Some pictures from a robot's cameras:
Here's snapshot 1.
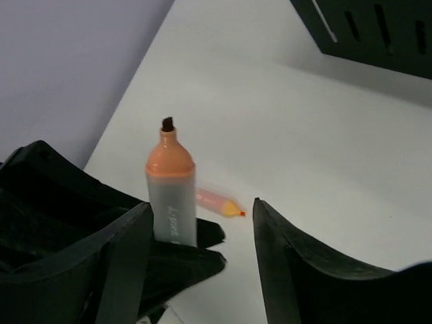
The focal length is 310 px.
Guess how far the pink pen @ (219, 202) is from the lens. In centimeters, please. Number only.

41.4

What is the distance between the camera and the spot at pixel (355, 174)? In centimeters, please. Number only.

33.4

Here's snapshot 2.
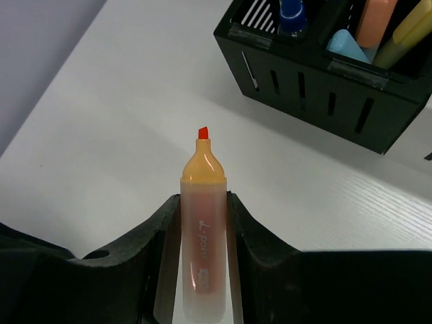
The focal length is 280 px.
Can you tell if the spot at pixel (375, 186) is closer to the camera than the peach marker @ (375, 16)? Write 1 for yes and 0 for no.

0

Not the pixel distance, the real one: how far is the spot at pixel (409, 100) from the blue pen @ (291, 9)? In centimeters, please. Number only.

12.2

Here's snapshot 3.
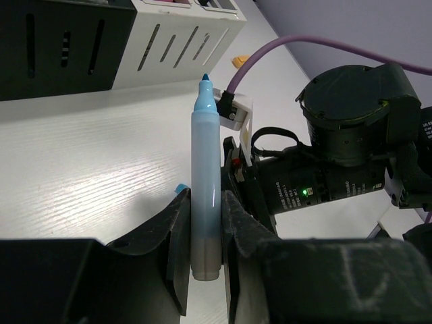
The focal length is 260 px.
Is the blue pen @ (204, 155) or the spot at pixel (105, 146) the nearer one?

blue pen @ (204, 155)

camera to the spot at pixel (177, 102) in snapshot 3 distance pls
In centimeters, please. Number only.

41.2

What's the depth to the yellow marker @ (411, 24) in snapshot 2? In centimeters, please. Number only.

22.6

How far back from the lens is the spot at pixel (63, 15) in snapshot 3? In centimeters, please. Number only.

23.5

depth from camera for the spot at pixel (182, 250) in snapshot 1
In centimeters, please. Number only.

16.6

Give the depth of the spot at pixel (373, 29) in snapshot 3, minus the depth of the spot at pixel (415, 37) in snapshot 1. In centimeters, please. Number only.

36.0

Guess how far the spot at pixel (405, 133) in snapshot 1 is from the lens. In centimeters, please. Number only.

31.6

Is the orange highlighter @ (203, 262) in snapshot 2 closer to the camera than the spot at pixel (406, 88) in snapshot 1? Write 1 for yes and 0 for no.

1

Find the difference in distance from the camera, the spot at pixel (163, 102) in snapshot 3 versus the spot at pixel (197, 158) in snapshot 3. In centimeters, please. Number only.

27.5

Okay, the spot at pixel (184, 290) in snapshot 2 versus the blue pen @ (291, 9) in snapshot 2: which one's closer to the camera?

spot at pixel (184, 290) in snapshot 2

